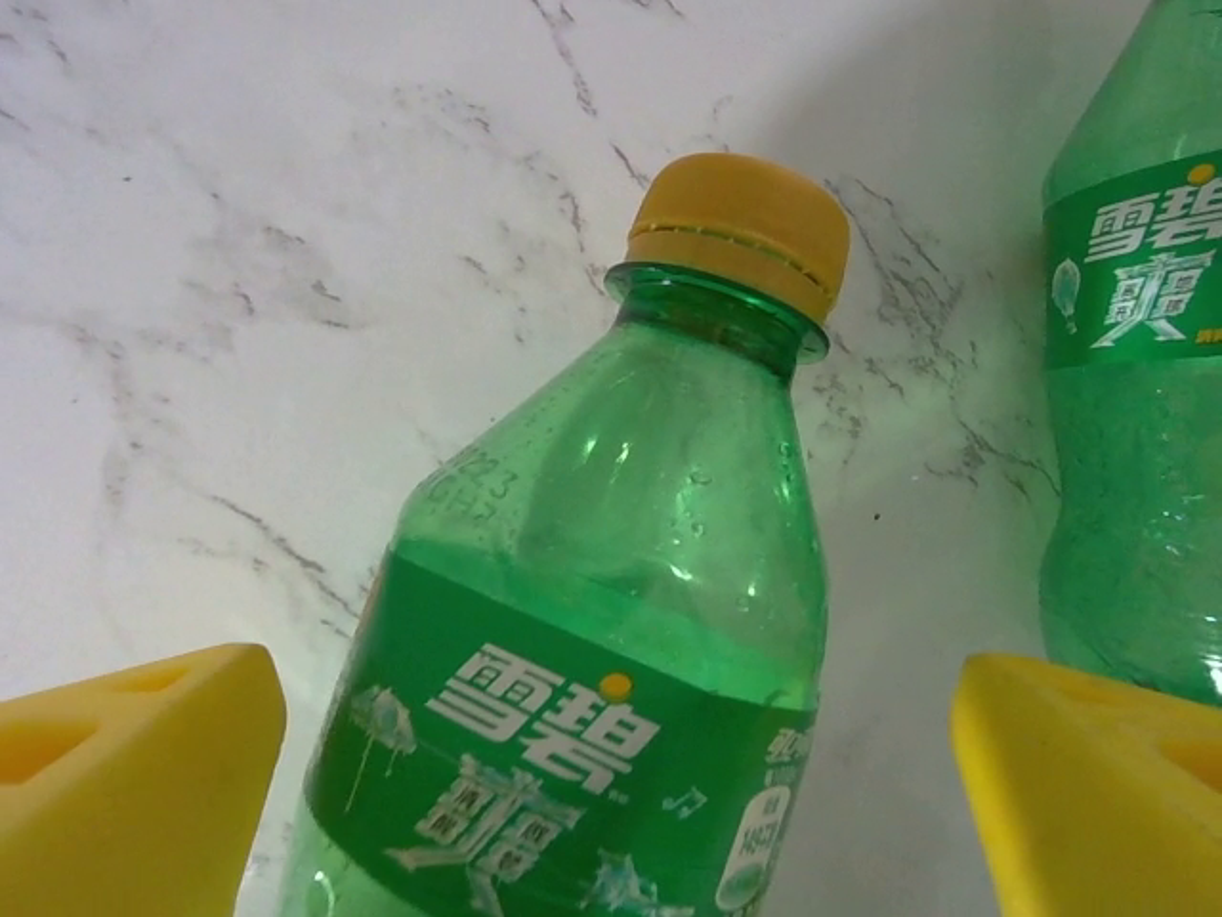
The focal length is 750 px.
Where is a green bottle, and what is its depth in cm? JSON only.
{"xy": [611, 631], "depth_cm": 7.7}
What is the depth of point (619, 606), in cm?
7.9
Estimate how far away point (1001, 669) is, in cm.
8.4
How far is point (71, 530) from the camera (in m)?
0.111
